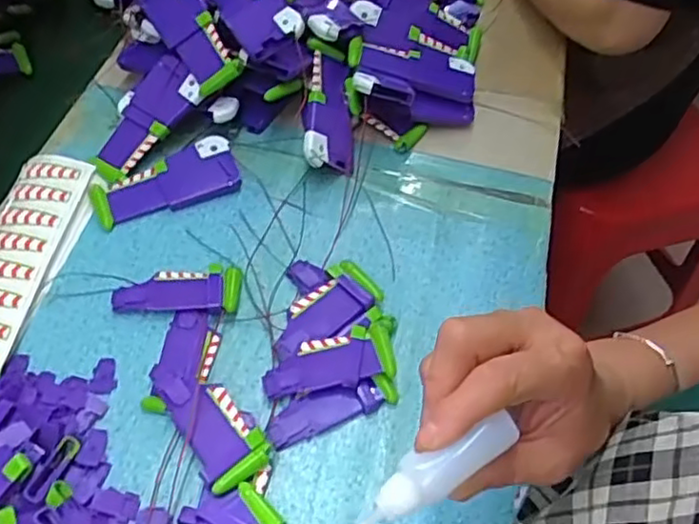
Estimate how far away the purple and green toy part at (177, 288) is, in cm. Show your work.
Edges: (112, 293), (240, 294)
Real size ≈ 9.5 cm
Apparent size = √((240 - 112)² + (294 - 293)²) = 128 px
Focal length ≈ 670 px
Distance = focal length × real size / apparent size = 670 × 9.5 / 128 = 49.7 cm
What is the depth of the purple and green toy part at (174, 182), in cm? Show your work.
Edges: (92, 205), (235, 158)
Real size ≈ 12.3 cm
Apparent size = √((235 - 92)² + (205 - 158)²) = 151 px
Distance = focal length × real size / apparent size = 670 × 12.3 / 151 = 54.6 cm
